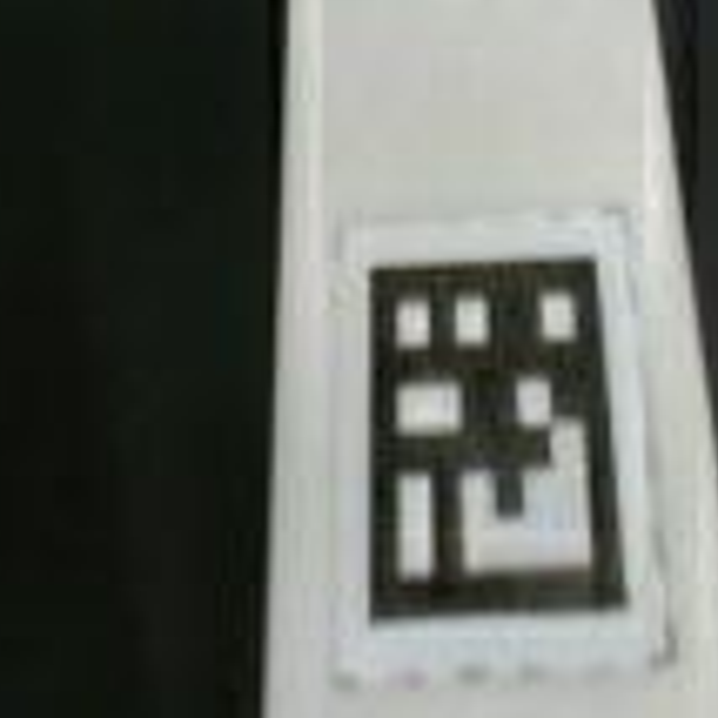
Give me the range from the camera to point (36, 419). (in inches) The estimated depth of point (36, 419) from the camera is 7.6 in.
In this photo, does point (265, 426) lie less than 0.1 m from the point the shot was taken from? no
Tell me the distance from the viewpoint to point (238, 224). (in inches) The depth of point (238, 224) is 7.7 in.
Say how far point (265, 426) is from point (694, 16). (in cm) The 3D distance between point (265, 426) and point (694, 16) comes to 8.9 cm.
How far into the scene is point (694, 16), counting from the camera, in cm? Point (694, 16) lies at roughly 19.1 cm from the camera.
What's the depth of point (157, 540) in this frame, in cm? Looking through the camera, point (157, 540) is about 18.4 cm away.
